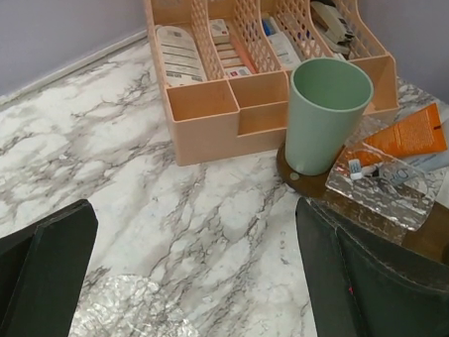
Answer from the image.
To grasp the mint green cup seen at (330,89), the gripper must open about eight centimetres.
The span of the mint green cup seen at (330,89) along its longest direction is thirteen centimetres.
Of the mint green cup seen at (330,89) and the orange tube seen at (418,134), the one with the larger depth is the mint green cup.
